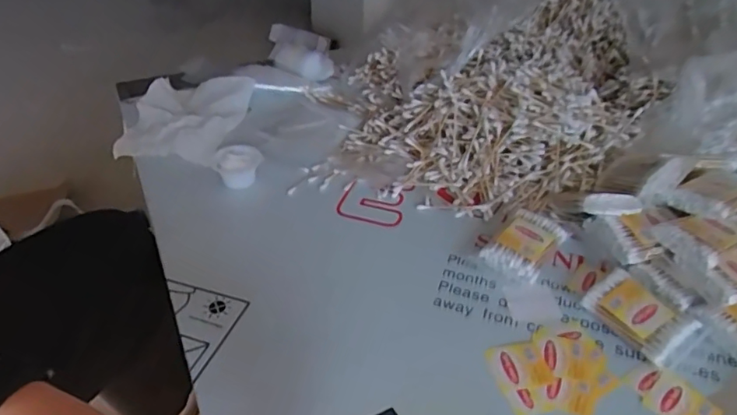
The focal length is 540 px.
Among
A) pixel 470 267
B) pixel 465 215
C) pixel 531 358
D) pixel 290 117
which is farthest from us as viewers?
pixel 290 117

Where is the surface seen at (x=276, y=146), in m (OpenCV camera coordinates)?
(-0.108, -0.072, 0.635)

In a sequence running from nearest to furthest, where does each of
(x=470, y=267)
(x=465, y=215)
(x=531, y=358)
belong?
1. (x=531, y=358)
2. (x=470, y=267)
3. (x=465, y=215)

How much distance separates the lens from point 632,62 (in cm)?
70.1

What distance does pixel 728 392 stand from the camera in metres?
0.398

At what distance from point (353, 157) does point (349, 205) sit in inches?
3.12

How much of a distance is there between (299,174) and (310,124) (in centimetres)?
9.2

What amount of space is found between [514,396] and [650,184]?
242 mm

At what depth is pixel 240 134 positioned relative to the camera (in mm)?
656

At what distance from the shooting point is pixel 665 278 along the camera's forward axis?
0.466m

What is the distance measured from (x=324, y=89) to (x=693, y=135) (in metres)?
0.458

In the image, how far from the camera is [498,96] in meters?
0.590

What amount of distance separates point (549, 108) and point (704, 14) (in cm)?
27.1

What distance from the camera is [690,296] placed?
1.460ft

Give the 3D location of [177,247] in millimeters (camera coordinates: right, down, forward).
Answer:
(-214, 45, 604)

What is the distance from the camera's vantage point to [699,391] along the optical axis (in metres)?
0.397

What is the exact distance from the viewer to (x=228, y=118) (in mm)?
691

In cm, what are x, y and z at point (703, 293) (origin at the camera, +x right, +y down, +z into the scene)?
(28.0, 7.1, 44.7)

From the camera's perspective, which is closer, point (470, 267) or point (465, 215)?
point (470, 267)

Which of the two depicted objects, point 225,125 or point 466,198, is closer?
point 466,198

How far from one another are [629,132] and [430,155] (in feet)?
0.706

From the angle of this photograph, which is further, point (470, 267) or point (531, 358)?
point (470, 267)

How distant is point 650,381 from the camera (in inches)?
15.78
